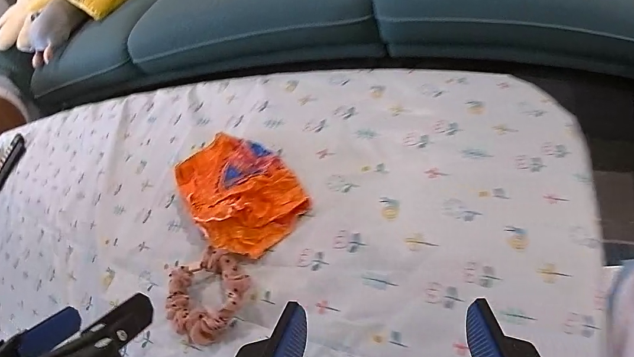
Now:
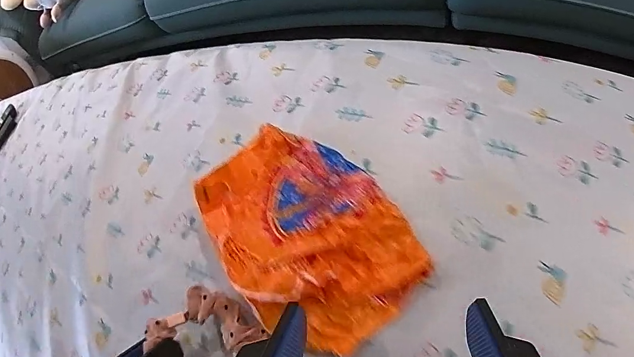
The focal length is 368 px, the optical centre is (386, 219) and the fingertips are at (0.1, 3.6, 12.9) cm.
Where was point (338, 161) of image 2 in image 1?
[260, 150]
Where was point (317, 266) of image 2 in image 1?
[240, 200]
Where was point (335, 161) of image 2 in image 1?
[258, 150]
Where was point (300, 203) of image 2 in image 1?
[237, 176]
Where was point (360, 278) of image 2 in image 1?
[267, 211]
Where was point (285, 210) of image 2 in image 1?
[228, 181]
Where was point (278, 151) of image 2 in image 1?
[226, 148]
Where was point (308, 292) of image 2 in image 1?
[235, 216]
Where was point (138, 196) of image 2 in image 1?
[136, 187]
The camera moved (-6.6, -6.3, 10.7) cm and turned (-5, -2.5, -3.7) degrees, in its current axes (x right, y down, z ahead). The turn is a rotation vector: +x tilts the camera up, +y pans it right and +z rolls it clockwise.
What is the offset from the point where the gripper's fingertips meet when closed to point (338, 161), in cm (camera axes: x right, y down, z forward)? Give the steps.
Same point in image 1: (260, 150)
Lens distortion: too large to triangulate
Depth ~ 19.8 cm
Right of the camera = (x - centre x) * depth / focal length = (338 - 386) * 19.8 / 368 = -2.6 cm
Down from the camera = (y - centre y) * depth / focal length = (161 - 219) * 19.8 / 368 = -3.1 cm
From the fingertips = (right, down, depth) - fingertips = (-2.6, -3.1, 19.8) - (0.1, 3.6, 12.9) = (-2.7, -6.7, 6.9) cm
Would closing now pinch that exact spot? no
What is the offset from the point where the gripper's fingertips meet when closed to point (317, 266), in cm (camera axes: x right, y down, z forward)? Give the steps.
Same point in image 1: (240, 200)
Lens distortion: small
Corrected for the turn = (240, 200) rotated by (5, 2.5, 3.7) degrees = (260, 159)
Disparity in y = 159 - 266 = -107 px
Pixels from centre = 159 - 219 = -60 px
Depth = (focal length * move down - pixels from centre * move ahead) / disparity = (368 * (-6.3) - (-60) * 10.7) / (-107) = (-2318.4 - (-642)) / (-107) = -1676.4 / (-107) = 15.7 cm
Right of the camera = (x - centre x) * depth / focal length = (317 - 386) * 15.7 / 368 = -2.9 cm
Down from the camera = (y - centre y) * depth / focal length = (266 - 219) * 15.7 / 368 = 2.0 cm
From the fingertips = (right, down, depth) - fingertips = (-2.9, 2.0, 15.7) - (0.1, 3.6, 12.9) = (-3.0, -1.6, 2.8) cm
Would closing now pinch that exact spot? no
